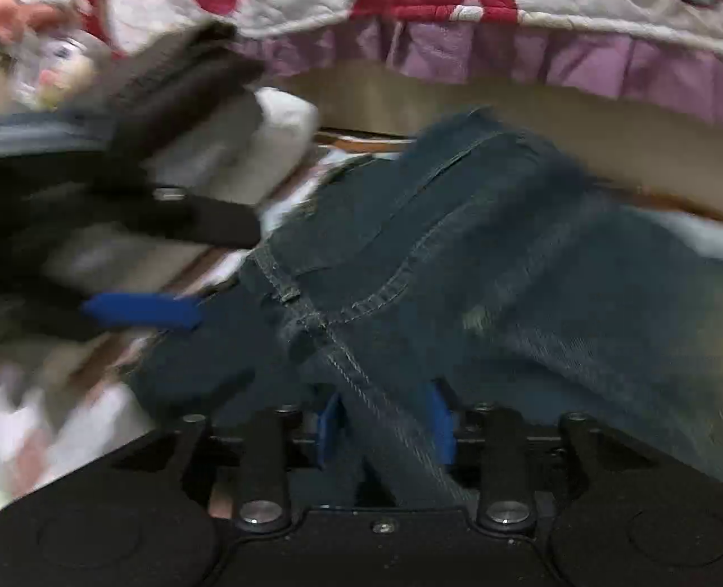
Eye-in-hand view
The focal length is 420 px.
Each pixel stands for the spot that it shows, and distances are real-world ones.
The Euclidean distance from point x=65, y=451 to point x=693, y=111 measures twenty inches.
The direct distance between point x=317, y=139 and point x=463, y=51 works out to nine inches.
By my estimate, point x=619, y=90 is nine inches from the camera.
Point x=693, y=111 sits seven inches from the camera.
The distance from the camera to point x=317, y=139 is eighteen inches.
Comparing point x=481, y=99 and point x=451, y=12, the more distant object is point x=481, y=99.
Seen from the camera, point x=463, y=51 lies at a depth of ten inches.
